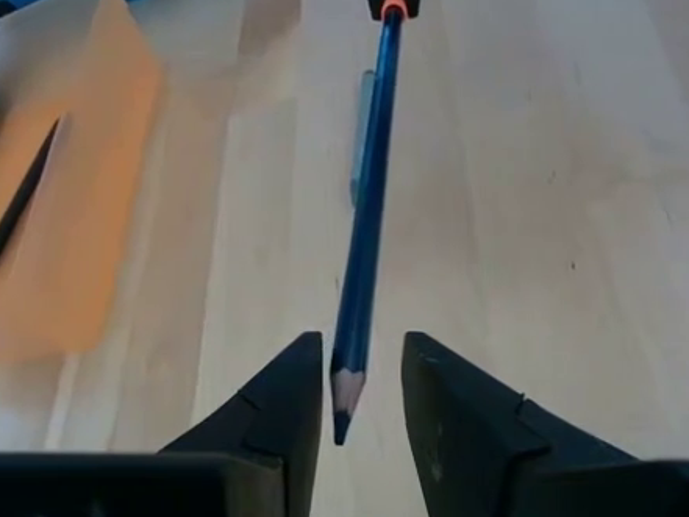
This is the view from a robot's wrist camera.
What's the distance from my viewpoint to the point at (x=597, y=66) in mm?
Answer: 251 mm
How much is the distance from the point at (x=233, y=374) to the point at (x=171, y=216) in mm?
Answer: 117 mm
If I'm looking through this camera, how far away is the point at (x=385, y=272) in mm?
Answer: 239 mm
